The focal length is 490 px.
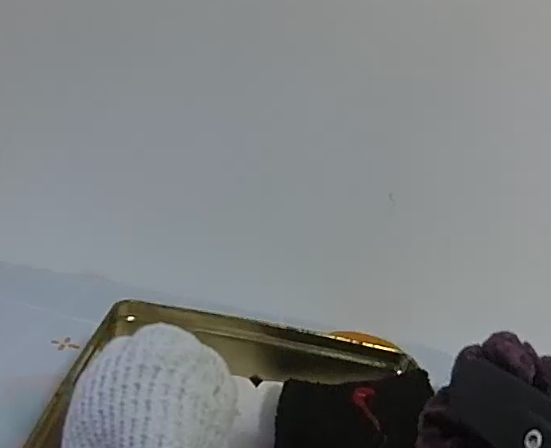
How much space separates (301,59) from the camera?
1.337 ft

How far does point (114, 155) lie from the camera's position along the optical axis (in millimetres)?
421

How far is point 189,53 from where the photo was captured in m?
0.404

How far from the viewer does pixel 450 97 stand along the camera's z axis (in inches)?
16.33

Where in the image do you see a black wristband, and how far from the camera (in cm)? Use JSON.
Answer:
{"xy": [354, 444], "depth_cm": 23.3}

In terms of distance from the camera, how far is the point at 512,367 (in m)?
0.137

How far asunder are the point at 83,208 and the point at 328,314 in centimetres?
25.0

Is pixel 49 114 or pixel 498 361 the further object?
pixel 49 114

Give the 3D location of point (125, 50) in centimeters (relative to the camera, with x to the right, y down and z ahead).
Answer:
(-12.1, -15.9, 40.1)

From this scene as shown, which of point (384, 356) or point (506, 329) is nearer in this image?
point (384, 356)

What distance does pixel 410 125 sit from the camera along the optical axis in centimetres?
42.1

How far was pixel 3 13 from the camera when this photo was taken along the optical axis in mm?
386

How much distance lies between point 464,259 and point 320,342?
0.704 feet

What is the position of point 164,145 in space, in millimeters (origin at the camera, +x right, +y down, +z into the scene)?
(-94, -71, 421)

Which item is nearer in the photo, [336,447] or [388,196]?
[336,447]

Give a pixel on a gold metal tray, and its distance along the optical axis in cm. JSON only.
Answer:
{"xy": [250, 332], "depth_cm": 30.2}

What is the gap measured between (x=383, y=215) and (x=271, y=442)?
9.83 inches

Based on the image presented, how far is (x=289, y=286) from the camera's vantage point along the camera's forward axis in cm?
45.2

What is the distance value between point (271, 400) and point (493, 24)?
1.263 feet
